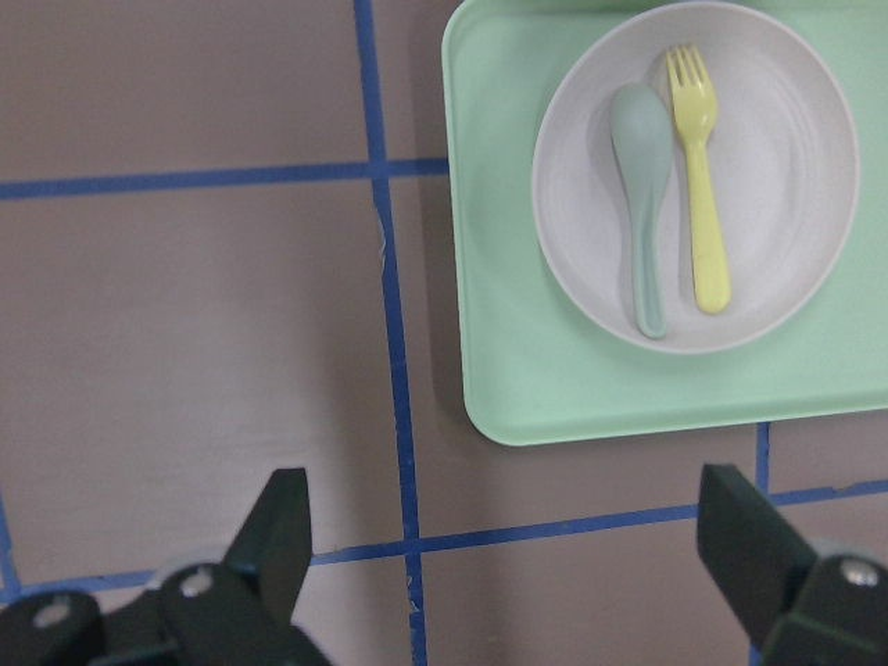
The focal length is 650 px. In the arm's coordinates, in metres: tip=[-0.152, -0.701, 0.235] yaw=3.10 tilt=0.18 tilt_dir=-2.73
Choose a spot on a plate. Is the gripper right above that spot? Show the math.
Plate: at (784, 156)
Spot straight below the gripper: (421, 346)
Gap right in the picture ≈ 0.222 m
Gap up in the picture ≈ 0.110 m
Picture right, in the arm's axes = (cos(yaw), sin(yaw)) = (cos(3.10), sin(3.10)) = (-0.999, 0.042)
Picture up, in the arm's axes = (-sin(yaw), cos(yaw)) = (-0.042, -0.999)
Move = gap right × picture right + gap up × picture up = 0.222 × (-0.999, 0.042) + 0.110 × (-0.042, -0.999) = (-0.226, -0.101) m
Goal = tip + move = (-0.152, -0.701) + (-0.226, -0.101) = (-0.378, -0.802) m
Length of the move = √((-0.226)² + (-0.101)²) = 0.248 m
Lined up (within 0.02 m)? 0.248 ≥ 0.02, so no
